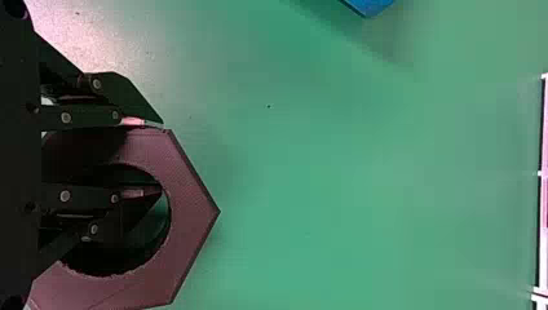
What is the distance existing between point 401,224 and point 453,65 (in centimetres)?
21.0

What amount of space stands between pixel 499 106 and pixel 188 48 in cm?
40.4

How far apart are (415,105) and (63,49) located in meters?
0.312

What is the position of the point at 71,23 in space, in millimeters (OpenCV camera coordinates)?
(-129, -85, 175)

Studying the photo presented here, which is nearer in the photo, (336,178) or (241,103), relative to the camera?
(241,103)

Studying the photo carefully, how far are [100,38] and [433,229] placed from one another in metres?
0.342

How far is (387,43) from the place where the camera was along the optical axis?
292 millimetres

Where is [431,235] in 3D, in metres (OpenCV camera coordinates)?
(0.165, 0.083, 0.293)

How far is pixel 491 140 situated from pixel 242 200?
1.124ft

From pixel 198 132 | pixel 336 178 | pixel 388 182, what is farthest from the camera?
pixel 388 182

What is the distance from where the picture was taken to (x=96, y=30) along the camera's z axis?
0.180 meters

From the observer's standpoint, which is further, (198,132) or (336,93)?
(336,93)

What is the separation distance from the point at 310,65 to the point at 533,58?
410 millimetres

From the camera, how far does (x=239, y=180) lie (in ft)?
0.693

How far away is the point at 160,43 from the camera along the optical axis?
196mm

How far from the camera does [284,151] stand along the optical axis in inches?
9.03

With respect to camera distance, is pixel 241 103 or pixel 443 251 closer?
pixel 241 103

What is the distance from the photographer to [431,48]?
1.057 feet

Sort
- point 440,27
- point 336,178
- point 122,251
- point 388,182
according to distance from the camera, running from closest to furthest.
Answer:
point 122,251 < point 336,178 < point 388,182 < point 440,27

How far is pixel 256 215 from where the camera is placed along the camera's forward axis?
0.214 meters

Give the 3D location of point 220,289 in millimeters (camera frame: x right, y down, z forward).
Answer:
(-39, 94, 197)

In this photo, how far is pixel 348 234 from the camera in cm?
24.8

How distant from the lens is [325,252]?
0.776ft
